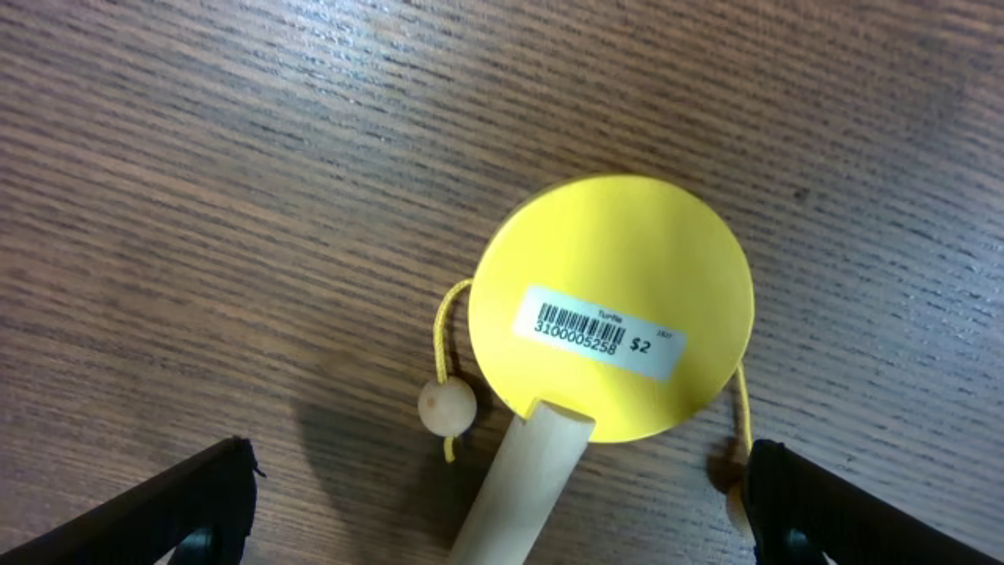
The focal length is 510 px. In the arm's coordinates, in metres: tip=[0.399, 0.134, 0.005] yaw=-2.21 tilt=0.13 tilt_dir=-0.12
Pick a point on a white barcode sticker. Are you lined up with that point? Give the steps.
White barcode sticker: pixel (567, 322)
Going straight down, the gripper lands at: (499, 452)
Gap right in the image: about 0.011 m
Gap up in the image: about 0.027 m
Image right, in the arm's axes = (cos(yaw), sin(yaw)) = (cos(-2.21), sin(-2.21)) = (-0.597, -0.803)
Image up, in the arm's axes = (-sin(yaw), cos(yaw)) = (0.803, -0.597)
Move = gap right * image right + gap up * image up = 0.011 * (-0.597, -0.803) + 0.027 * (0.803, -0.597) = (0.015, -0.025) m
New position = tip + move = (0.399, 0.134) + (0.015, -0.025) = (0.414, 0.109) m
Length of the move = sqrt(0.015^2 + (-0.025)^2) = 0.029 m
Lined up (within 0.02 m)? 0.029 >= 0.02, so no
